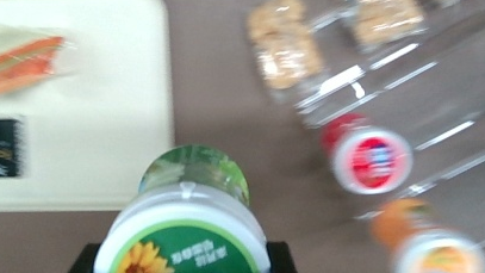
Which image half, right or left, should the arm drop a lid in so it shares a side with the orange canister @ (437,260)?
right
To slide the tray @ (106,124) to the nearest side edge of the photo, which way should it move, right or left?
left
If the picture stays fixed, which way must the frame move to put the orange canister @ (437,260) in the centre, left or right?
right
